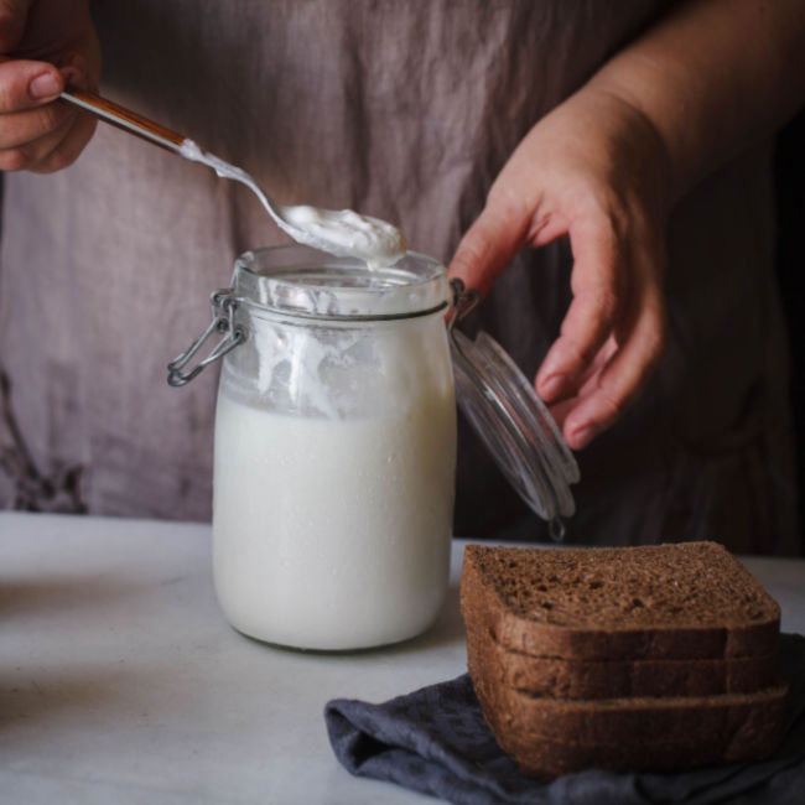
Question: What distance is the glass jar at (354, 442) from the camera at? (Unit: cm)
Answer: Somewhere near 71.6 cm.

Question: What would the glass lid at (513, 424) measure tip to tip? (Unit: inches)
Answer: About 4.4 in.

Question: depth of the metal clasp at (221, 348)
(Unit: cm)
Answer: Estimated at 72.9 cm.

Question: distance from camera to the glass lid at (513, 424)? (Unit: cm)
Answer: Depth: 75.0 cm.

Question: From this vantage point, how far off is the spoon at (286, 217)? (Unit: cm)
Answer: About 75.0 cm from the camera.

